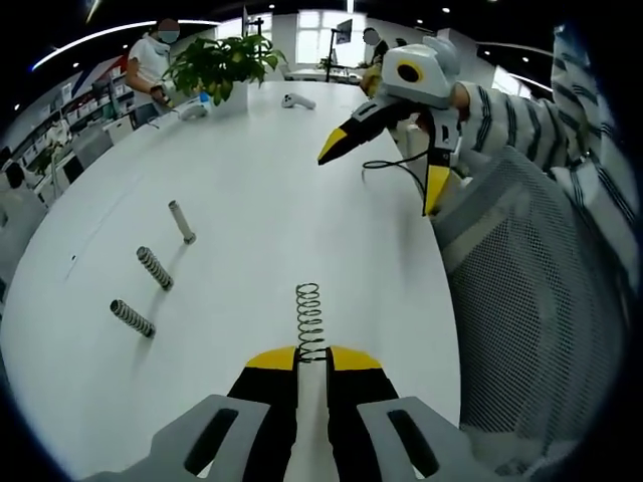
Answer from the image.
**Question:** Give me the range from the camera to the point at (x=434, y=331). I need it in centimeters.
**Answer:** 17.5

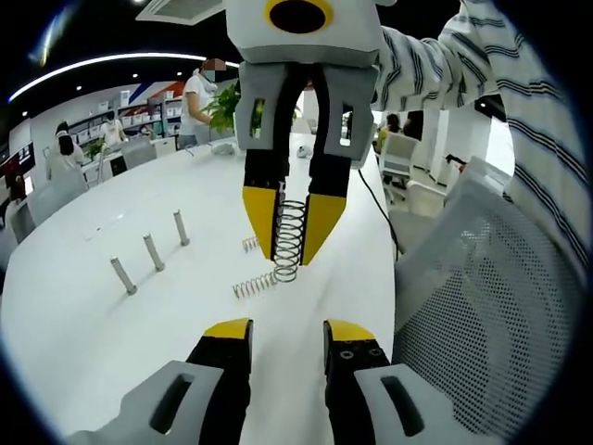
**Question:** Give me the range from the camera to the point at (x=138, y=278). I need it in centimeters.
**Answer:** 20.7

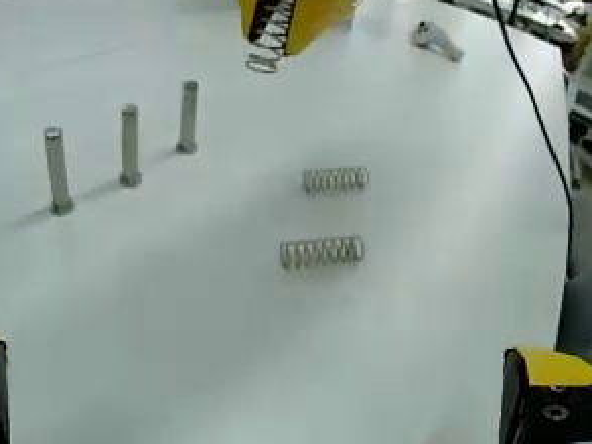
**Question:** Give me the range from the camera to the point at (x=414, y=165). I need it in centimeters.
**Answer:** 39.2

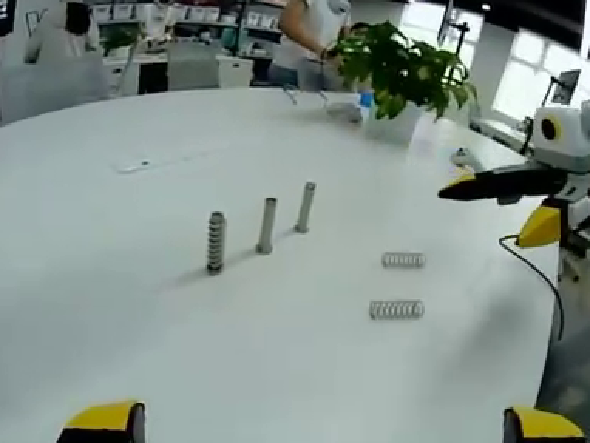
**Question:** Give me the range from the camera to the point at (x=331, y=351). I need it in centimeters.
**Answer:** 23.7

